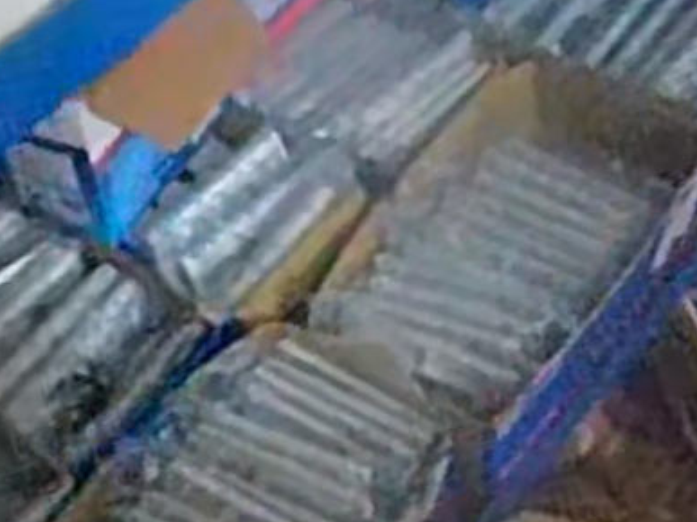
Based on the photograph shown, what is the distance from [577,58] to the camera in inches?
40.72

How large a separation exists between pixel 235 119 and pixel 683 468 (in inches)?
28.96

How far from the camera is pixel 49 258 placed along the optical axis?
962mm

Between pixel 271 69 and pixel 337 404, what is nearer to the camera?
pixel 337 404

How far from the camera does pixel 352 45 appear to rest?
1041mm

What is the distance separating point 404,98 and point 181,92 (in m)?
0.182

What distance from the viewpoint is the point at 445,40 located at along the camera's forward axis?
1.044m

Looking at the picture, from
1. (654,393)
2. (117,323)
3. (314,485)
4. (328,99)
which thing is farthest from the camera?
(654,393)

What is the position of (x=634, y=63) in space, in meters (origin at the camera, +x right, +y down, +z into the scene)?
(0.206, -0.142, 1.029)

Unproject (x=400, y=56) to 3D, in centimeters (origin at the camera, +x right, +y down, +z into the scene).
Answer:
(3.8, -14.6, 103.4)

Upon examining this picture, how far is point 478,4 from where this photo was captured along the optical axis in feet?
3.505

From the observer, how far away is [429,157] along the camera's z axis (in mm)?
992

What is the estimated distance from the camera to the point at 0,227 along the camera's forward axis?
98.6 centimetres

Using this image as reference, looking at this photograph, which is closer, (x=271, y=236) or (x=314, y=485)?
(x=314, y=485)

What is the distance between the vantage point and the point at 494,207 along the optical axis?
968 millimetres

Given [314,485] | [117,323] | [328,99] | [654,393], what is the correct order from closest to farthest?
[314,485] → [117,323] → [328,99] → [654,393]

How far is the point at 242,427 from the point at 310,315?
9.1cm

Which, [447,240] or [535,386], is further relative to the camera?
[447,240]

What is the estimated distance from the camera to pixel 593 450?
147.4 cm

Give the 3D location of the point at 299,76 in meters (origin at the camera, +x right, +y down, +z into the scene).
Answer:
(-0.034, -0.130, 1.021)

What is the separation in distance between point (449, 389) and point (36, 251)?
298 millimetres

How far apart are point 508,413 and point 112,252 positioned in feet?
0.912

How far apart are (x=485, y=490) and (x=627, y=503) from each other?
67.0 cm
